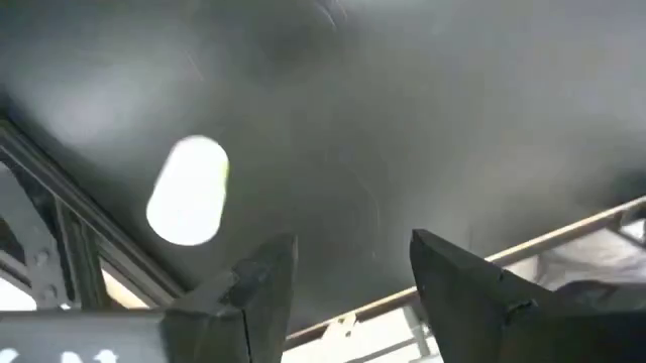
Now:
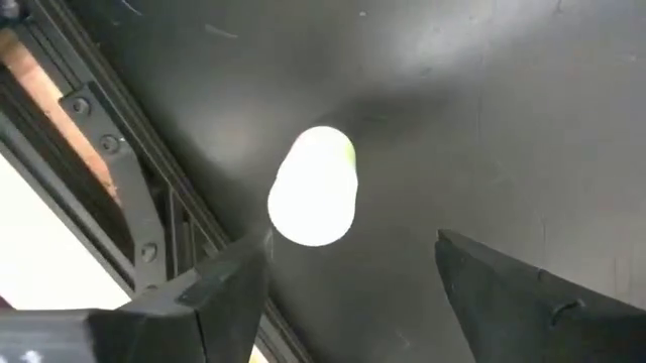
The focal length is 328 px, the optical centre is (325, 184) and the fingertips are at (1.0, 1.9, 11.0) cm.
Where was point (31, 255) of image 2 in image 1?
out of view
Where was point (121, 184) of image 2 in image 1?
out of view
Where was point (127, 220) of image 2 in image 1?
[12, 229]
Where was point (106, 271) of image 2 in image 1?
[1, 276]
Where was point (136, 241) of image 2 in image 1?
[25, 246]
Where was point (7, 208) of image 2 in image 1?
out of view
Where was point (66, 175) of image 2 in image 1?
out of view
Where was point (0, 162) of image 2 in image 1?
out of view
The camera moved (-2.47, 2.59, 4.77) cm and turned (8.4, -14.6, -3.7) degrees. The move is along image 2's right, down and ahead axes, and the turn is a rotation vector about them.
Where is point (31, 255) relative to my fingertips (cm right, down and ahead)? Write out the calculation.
Same point in image 1: out of view, so can't triangulate
Estimated depth ~ 21.7 cm
Right of the camera ~ -19.7 cm
Down from the camera ~ 4.8 cm
From the fingertips = (right, down, depth) - fingertips = (-19.7, 4.8, 21.7) - (1.0, 1.9, 11.0) = (-20.7, 2.9, 10.7) cm
Between the fingers? no
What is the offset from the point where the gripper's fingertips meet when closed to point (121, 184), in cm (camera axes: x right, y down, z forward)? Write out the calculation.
Same point in image 1: out of view, so can't triangulate
Estimated depth ~ 16.9 cm
Right of the camera = (x - centre x) * depth / focal length = (121 - 325) * 16.9 / 328 = -10.5 cm
Down from the camera = (y - centre y) * depth / focal length = (184 - 184) * 16.9 / 328 = 0.0 cm
From the fingertips = (right, down, depth) - fingertips = (-10.5, 0.0, 16.9) - (1.0, 1.9, 11.0) = (-11.5, -1.9, 5.9) cm
Between the fingers? no
